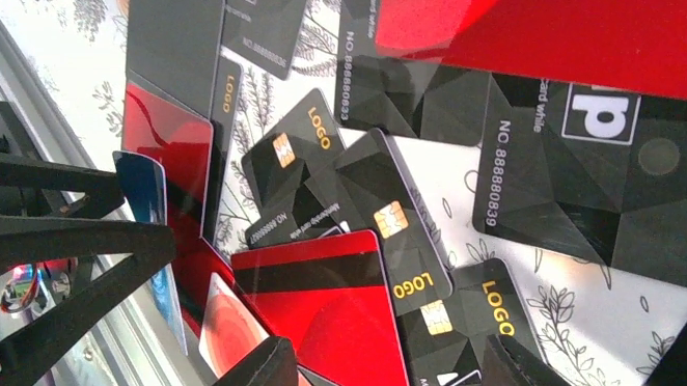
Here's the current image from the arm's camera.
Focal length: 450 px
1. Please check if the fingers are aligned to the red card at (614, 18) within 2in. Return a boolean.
False
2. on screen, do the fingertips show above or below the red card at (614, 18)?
Below.
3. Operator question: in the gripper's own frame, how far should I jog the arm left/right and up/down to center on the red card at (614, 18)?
4.6cm to the right, then 6.6cm up.
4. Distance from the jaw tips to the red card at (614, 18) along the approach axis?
Around 3.0cm.
